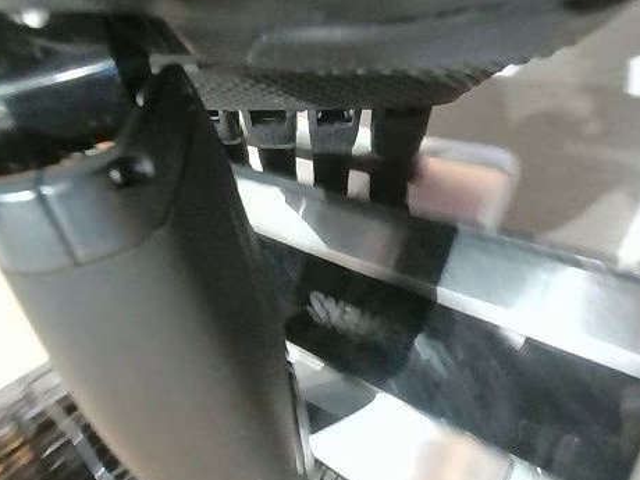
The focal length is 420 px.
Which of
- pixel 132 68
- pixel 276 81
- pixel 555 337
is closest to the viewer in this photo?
pixel 132 68

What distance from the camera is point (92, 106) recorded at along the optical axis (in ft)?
0.182

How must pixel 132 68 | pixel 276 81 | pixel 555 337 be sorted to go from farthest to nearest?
pixel 555 337
pixel 276 81
pixel 132 68

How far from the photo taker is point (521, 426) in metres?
0.112

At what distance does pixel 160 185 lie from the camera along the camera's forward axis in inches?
2.22

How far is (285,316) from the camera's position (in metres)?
0.133

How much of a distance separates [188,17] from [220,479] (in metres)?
0.087

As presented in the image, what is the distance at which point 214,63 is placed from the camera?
0.066 metres

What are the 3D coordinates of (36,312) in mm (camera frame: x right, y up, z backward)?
(-45, -11, -63)

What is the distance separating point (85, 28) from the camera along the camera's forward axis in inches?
2.10

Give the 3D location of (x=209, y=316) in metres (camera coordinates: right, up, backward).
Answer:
(-0.018, -0.013, -0.067)

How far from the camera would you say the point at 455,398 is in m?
0.119

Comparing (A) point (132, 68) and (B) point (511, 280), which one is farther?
(B) point (511, 280)

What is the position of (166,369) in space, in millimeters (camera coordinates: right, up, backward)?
(-26, -22, -68)

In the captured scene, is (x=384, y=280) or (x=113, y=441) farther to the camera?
(x=384, y=280)

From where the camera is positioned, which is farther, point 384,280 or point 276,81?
point 384,280

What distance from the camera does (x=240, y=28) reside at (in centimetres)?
5.7

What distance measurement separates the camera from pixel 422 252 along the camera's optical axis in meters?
0.126

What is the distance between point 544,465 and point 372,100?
4.04 inches

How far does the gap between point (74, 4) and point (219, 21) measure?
1.7 centimetres

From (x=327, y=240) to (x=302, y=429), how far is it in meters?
0.061

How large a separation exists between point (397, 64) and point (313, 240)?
0.080 meters

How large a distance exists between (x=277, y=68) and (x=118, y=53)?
0.069 feet
